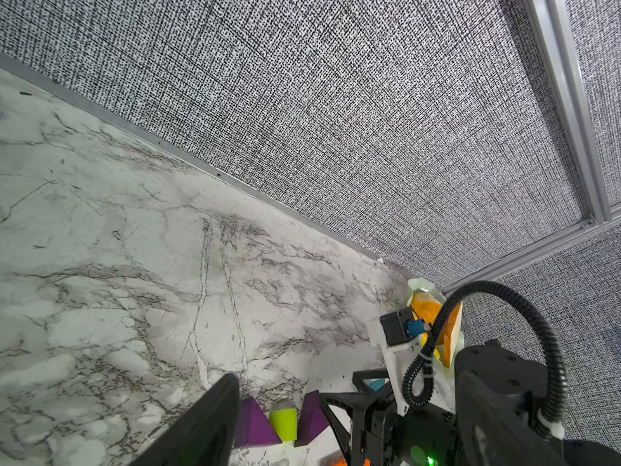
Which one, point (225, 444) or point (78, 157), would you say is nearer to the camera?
point (225, 444)

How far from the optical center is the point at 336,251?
0.550m

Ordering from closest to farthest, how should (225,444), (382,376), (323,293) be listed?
(225,444) < (382,376) < (323,293)

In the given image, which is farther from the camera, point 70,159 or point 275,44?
point 275,44

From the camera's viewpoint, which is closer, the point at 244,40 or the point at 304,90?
the point at 244,40

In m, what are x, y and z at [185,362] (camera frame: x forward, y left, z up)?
(0.290, 0.128, -0.127)

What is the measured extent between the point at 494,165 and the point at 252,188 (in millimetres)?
482

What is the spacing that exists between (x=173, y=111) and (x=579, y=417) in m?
0.980

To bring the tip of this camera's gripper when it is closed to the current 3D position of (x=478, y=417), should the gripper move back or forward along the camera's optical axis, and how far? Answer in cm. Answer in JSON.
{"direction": "back", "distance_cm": 2.9}

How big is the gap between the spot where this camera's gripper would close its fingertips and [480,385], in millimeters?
46

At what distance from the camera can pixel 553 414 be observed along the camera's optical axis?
14.1 centimetres

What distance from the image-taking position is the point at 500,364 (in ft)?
0.561

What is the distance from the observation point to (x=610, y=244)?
0.563 meters

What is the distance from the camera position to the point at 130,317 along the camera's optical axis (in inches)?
11.09

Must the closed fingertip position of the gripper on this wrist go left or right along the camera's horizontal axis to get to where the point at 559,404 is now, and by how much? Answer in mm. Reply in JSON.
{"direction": "right", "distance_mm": 138}

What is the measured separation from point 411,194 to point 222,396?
1.785 feet

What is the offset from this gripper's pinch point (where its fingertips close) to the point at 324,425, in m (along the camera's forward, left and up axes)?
(0.220, -0.007, -0.166)

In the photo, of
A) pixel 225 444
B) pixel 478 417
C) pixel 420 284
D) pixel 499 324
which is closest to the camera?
pixel 478 417

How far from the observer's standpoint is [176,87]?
0.388 meters

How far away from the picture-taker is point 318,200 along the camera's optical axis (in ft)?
1.807

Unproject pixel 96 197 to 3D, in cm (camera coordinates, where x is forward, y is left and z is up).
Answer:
(31.8, 23.0, 3.6)

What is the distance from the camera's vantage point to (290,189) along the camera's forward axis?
52.3cm

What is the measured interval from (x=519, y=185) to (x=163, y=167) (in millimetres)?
683

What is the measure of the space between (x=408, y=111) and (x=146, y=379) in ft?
1.559

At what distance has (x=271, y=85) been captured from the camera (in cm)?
39.0

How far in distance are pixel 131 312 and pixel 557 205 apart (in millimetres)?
847

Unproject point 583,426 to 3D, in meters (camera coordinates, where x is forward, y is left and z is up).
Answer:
(0.498, -0.606, -0.403)
